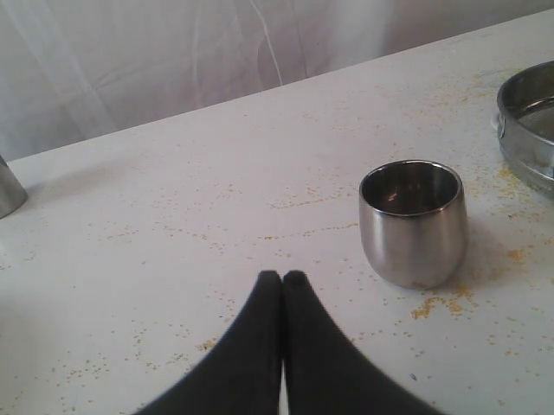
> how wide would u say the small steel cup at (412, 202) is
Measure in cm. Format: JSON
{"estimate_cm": 7.0}
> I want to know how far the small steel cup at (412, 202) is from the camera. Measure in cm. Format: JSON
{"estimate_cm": 32.5}
